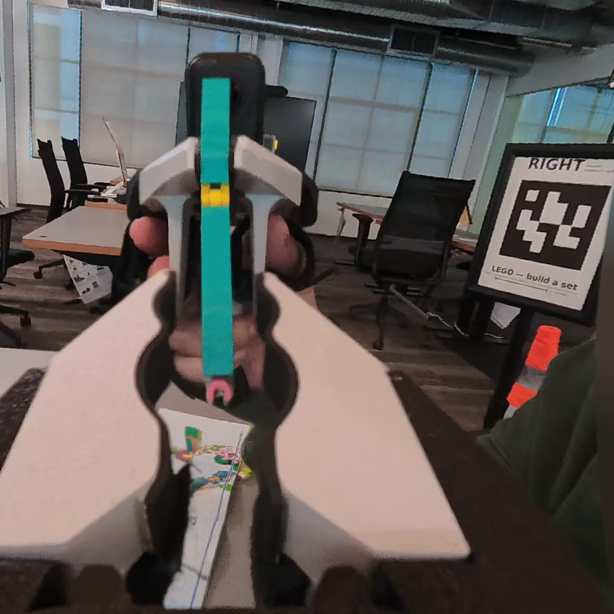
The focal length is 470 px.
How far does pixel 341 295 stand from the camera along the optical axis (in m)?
4.310

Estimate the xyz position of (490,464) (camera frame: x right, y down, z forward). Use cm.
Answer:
(2.8, 2.6, 8.2)

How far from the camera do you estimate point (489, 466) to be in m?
0.081

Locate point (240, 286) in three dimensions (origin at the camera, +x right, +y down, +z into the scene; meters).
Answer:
(-0.032, -0.009, 0.210)

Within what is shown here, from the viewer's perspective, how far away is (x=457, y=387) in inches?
109.07

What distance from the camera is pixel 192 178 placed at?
0.145m

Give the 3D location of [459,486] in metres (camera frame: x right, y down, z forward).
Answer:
(0.022, 0.028, 0.077)

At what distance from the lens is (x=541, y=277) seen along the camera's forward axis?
1.017m

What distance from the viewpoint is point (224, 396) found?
0.425 ft

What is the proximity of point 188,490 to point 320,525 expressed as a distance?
434mm

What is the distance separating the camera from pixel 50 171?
3.160 m

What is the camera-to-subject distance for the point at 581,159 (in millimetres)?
969

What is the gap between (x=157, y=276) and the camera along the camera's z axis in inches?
4.72
